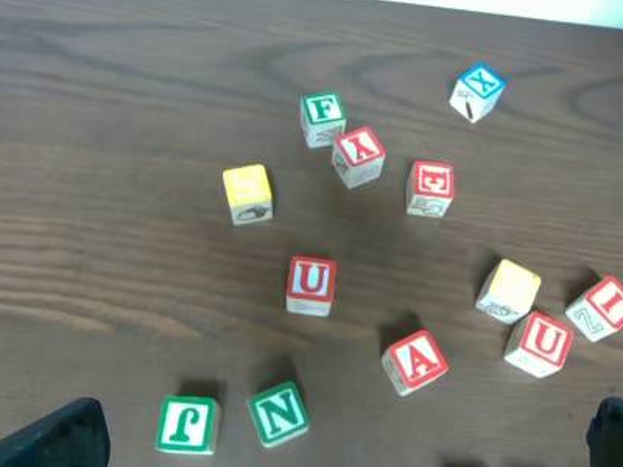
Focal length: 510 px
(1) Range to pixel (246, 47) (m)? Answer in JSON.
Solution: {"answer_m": 0.467}
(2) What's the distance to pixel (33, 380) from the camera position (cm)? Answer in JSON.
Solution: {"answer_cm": 33.0}
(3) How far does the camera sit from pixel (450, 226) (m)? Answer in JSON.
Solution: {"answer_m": 0.391}
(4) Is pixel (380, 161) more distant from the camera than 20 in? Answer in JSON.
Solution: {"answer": false}
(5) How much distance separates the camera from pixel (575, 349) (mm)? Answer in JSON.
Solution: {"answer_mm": 349}
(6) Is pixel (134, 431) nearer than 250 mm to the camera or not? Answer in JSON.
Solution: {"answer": false}
